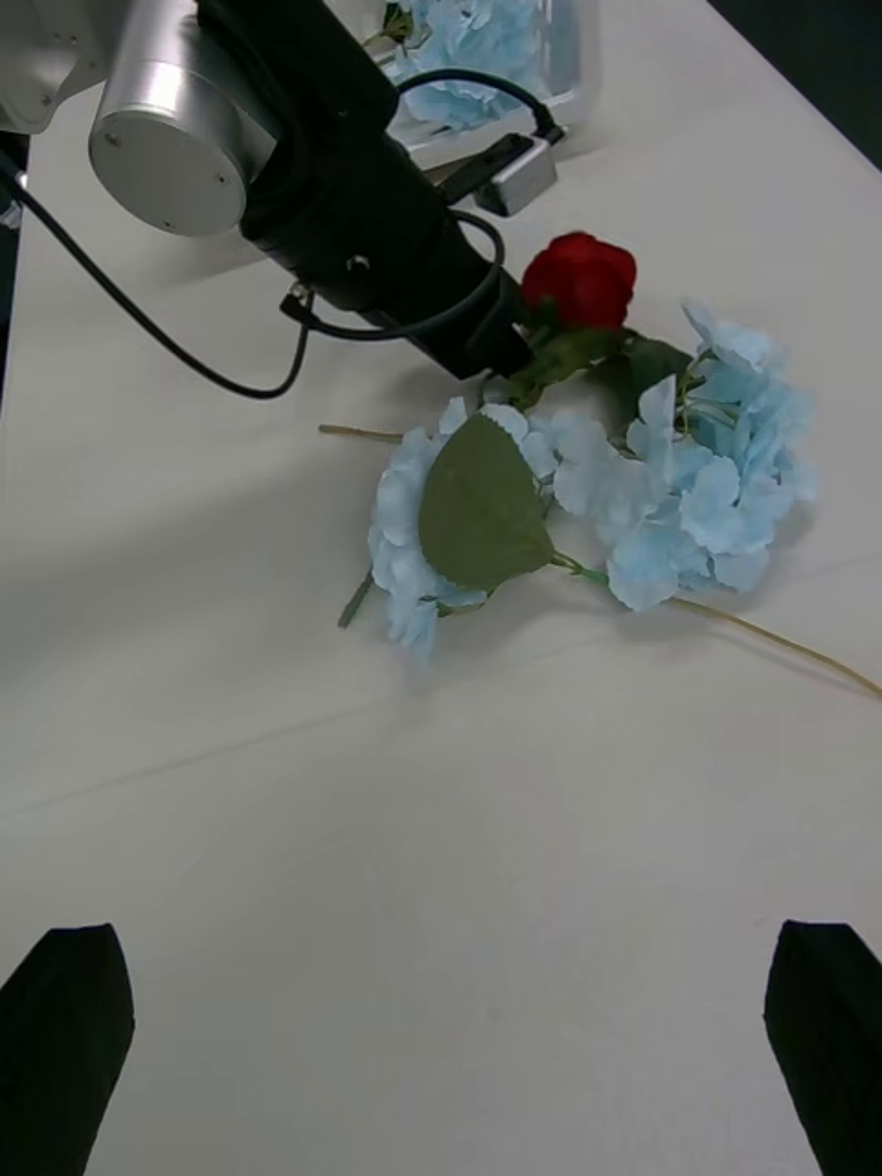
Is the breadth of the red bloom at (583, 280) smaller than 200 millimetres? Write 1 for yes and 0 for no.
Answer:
1
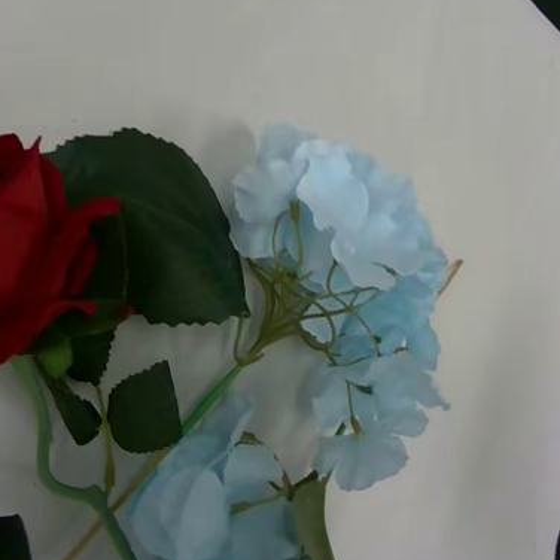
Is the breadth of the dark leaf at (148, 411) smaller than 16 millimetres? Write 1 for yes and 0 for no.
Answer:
0
